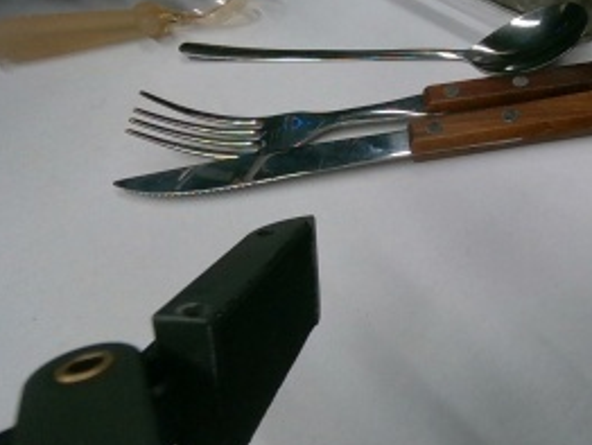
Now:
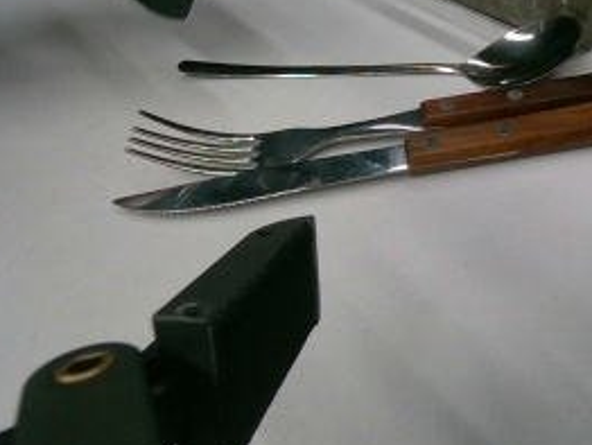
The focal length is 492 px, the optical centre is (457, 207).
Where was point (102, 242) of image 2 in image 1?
[103, 224]
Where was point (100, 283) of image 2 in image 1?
[101, 264]
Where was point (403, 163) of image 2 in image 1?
[406, 149]
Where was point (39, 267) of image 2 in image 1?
[39, 248]
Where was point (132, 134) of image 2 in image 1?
[134, 116]
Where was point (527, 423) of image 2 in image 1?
[528, 409]
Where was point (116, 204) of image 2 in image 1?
[117, 186]
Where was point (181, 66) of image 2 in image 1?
[183, 48]
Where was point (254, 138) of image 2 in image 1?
[256, 122]
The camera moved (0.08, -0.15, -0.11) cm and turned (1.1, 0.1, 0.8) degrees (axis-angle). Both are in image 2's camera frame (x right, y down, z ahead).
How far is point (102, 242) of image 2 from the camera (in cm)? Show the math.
Same point in image 1: (103, 224)
Lens distortion: small
Corrected for the turn = (103, 224) rotated by (-1.1, -0.1, -0.8) degrees = (102, 238)
Parallax in y = 238 - 242 = -4 px, too small to triangulate
Depth by eye ≈ 16.9 cm
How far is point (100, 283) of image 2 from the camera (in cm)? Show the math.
Same point in image 1: (101, 264)
Lens distortion: small
Corrected for the turn = (101, 264) rotated by (-1.1, -0.1, -0.8) degrees = (100, 279)
Parallax in y = 279 - 283 = -4 px, too small to triangulate
Depth by eye ≈ 15.8 cm
